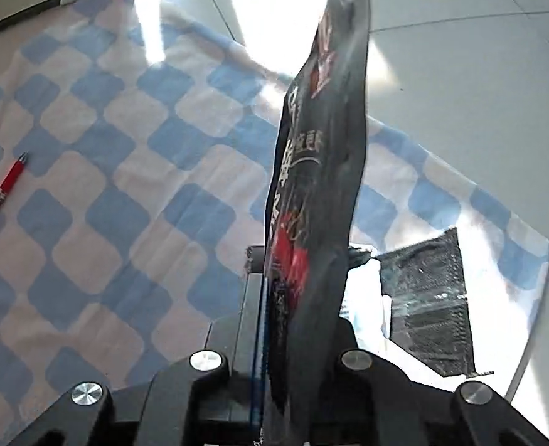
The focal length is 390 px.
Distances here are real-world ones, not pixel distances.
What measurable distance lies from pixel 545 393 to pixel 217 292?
364 millimetres

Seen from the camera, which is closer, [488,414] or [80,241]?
[488,414]

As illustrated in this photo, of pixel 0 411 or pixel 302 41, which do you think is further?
pixel 302 41

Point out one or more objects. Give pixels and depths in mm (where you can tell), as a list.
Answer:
- blue-and-white checked cloth [88,221]: 367 mm
- black snack pouch [319,170]

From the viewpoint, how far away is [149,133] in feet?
1.286

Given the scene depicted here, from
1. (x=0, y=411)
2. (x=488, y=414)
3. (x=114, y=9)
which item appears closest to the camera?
(x=488, y=414)

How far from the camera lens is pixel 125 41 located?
0.413m

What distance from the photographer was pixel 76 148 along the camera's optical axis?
1.272 ft

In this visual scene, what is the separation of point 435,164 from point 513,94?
0.177 metres

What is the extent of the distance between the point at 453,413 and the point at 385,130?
1.319 ft

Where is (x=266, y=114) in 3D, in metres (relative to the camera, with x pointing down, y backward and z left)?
(-0.117, -0.408, 0.009)

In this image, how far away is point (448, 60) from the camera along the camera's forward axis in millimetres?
457

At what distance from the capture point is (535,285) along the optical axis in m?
0.346

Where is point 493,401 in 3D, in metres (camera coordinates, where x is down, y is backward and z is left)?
(0.037, -0.063, -0.043)

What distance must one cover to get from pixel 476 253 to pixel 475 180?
85mm

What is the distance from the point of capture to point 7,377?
1.012 ft

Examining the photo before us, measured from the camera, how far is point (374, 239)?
389 mm

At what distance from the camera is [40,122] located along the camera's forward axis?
391mm
